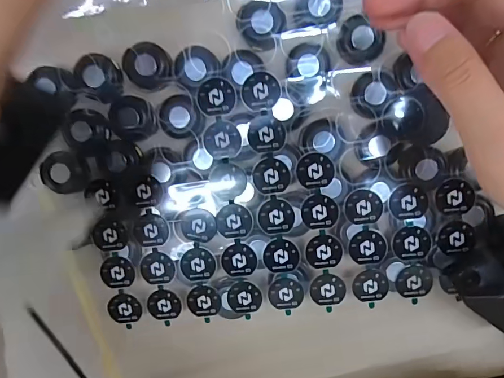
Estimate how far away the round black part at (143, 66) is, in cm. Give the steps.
Endpoints: (121, 65), (172, 65)
True span ≈ 3.2 cm
Span in the image = 172 − 121 = 51 px
Focal length ≈ 370 px
Distance = focal length × true span ÷ span in the image = 370 × 3.2 ÷ 51 = 23.2 cm
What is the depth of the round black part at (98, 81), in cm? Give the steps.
Endpoints: (103, 54), (103, 103)
True span ≈ 3.1 cm
Span in the image = 103 − 54 = 49 px
Distance = focal length × true span ÷ span in the image = 370 × 3.1 ÷ 49 = 23.4 cm
